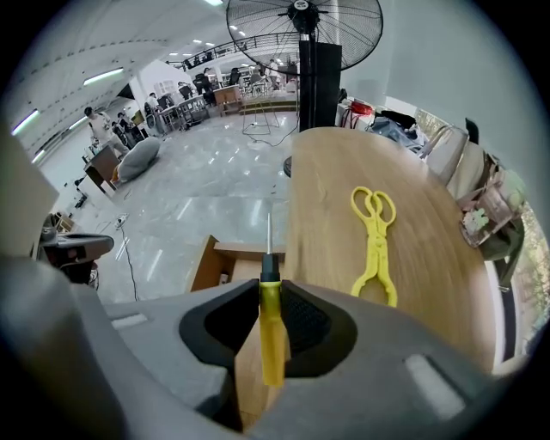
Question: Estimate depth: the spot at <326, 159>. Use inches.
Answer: About 11.4 inches.

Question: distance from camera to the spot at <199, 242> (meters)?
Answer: 0.719 meters, roughly.

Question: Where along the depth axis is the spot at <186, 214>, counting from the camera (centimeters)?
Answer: Depth: 87.8 centimeters.

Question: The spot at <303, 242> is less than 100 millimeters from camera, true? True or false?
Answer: false

